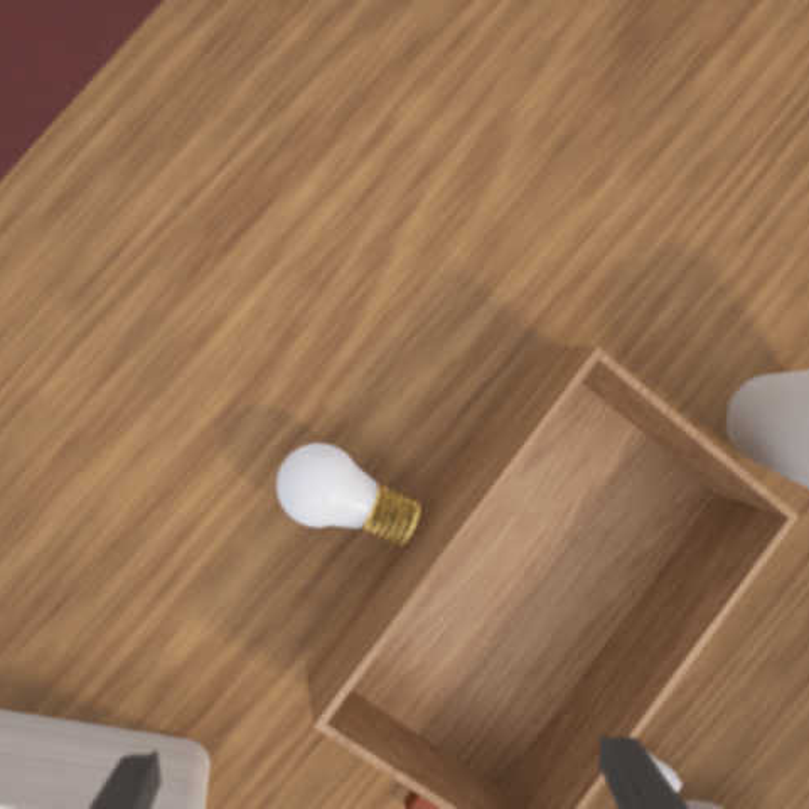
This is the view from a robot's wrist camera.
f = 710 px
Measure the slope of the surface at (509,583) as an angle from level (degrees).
0 degrees
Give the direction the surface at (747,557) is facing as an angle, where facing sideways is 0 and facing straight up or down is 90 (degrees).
1 degree
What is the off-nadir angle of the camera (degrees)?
13 degrees
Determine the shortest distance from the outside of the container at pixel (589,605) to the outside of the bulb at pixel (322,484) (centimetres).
0.5cm
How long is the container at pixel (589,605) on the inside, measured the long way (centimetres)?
21.9cm
